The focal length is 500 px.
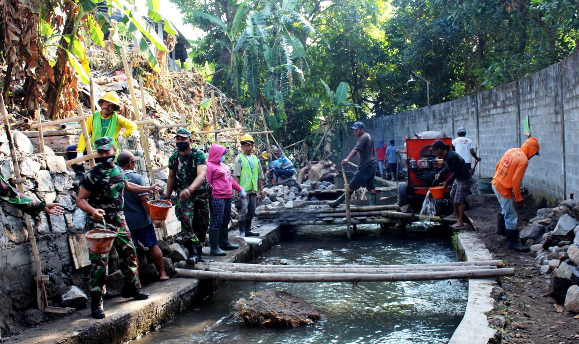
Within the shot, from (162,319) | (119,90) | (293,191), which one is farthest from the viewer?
(293,191)

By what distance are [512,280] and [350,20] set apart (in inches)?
980

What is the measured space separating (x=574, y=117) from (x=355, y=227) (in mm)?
4392

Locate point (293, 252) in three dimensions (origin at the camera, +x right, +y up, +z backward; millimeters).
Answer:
(71, -1473, -9172)

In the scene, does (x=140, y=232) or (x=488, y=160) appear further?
(x=488, y=160)

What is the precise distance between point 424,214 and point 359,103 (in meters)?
23.2

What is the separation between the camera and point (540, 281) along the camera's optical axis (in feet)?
18.5

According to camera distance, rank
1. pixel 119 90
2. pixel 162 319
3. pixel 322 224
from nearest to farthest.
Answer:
1. pixel 162 319
2. pixel 322 224
3. pixel 119 90

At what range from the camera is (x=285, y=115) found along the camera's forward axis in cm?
2038

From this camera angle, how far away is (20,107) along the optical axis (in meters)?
8.47

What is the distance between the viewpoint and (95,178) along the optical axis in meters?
4.83

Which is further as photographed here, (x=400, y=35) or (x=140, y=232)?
(x=400, y=35)

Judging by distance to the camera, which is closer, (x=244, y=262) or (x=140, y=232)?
(x=140, y=232)

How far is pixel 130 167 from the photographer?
582cm

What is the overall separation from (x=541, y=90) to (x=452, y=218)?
10.1 feet

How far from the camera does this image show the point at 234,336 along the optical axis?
203 inches

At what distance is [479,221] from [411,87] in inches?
794

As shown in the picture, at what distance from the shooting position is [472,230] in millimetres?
8383

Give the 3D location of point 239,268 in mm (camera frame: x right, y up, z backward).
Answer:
(-619, -1201, -6246)

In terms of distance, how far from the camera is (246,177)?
849 centimetres

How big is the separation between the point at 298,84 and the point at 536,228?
17835mm

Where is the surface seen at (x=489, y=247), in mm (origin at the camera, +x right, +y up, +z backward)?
(2864, -1084, -7156)

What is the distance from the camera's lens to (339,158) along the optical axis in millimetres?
29031
